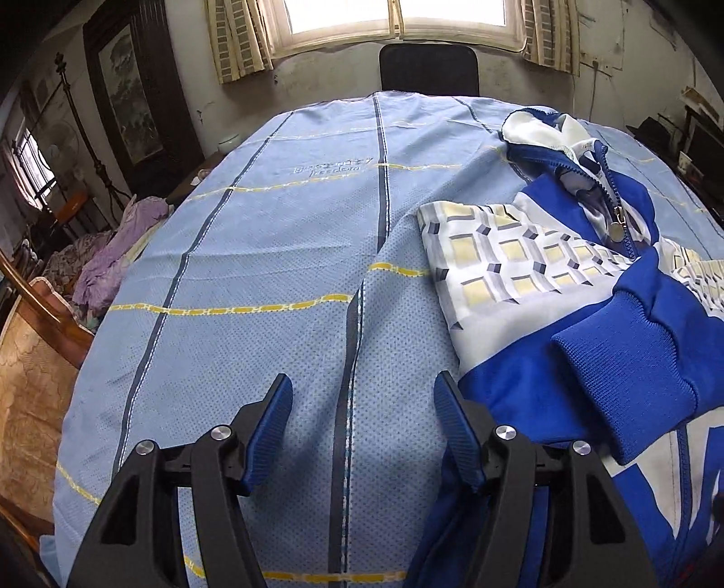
the surface at (138, 343) camera range - 6 in
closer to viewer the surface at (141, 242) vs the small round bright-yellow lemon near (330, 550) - no small round bright-yellow lemon visible
light blue sheet (x, y) - (271, 271)
Distance (the surface at (287, 234), the surface at (262, 418)) - 6 in
